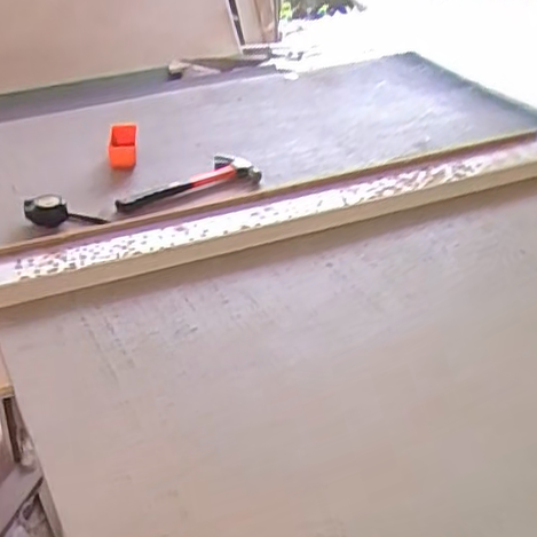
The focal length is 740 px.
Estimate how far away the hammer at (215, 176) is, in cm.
135.6
